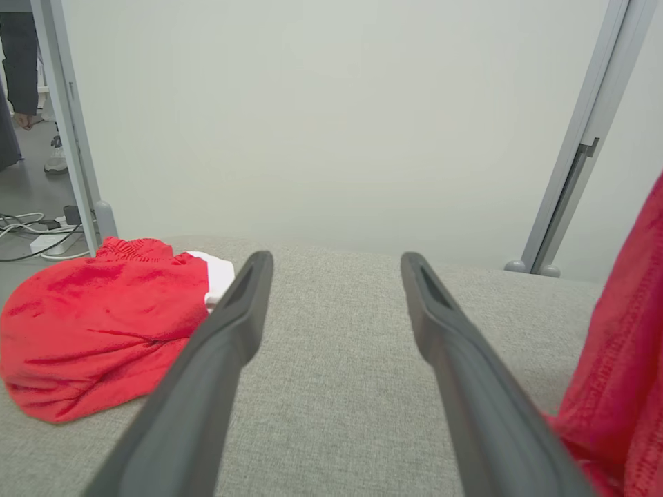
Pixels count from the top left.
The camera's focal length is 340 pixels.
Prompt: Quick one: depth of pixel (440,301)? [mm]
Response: 85 millimeters

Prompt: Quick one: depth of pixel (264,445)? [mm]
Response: 204 millimeters

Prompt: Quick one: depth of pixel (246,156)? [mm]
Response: 701 millimeters

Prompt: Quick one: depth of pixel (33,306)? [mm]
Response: 263 millimeters

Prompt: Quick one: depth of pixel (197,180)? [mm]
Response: 749 millimeters

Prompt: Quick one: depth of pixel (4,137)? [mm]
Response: 1591 millimeters

